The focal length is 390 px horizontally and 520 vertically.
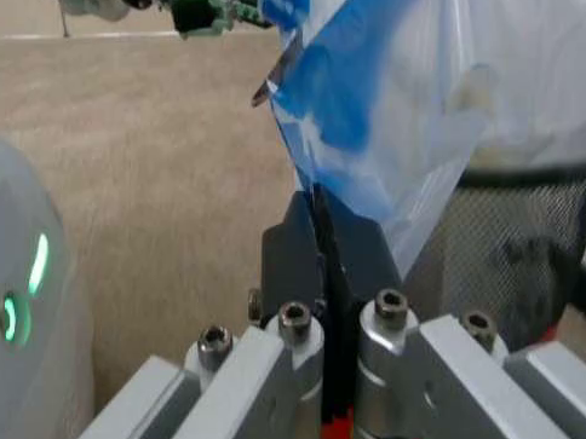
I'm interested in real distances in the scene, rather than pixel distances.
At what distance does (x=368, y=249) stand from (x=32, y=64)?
6.214ft

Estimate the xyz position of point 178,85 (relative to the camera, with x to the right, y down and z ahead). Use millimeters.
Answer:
(-396, -349, 1329)

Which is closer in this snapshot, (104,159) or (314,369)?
(314,369)

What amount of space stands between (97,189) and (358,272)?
0.814m

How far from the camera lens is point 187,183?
2.650ft

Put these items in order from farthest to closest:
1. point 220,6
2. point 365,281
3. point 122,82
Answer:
1. point 122,82
2. point 220,6
3. point 365,281

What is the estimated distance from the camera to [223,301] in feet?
1.808

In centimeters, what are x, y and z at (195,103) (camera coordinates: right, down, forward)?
(-29.9, -26.7, 118.2)

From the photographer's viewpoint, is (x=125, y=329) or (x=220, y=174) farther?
(x=220, y=174)

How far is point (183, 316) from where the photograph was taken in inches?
20.88

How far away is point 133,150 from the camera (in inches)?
36.52

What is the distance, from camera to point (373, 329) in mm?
84

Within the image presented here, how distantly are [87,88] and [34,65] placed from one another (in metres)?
0.472

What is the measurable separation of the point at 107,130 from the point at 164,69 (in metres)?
0.519

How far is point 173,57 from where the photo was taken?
1633 mm

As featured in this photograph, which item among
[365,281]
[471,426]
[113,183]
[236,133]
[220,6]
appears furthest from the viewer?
[236,133]

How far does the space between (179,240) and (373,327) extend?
60.9 centimetres

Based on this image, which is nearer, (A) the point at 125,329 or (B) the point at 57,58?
(A) the point at 125,329

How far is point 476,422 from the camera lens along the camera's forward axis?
0.064 meters

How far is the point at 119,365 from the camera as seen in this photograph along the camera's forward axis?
468 millimetres

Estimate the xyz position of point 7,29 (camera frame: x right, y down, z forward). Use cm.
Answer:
(-138.2, -69.0, 180.0)

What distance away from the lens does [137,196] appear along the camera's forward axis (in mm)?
769

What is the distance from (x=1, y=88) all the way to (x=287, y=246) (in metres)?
1.615
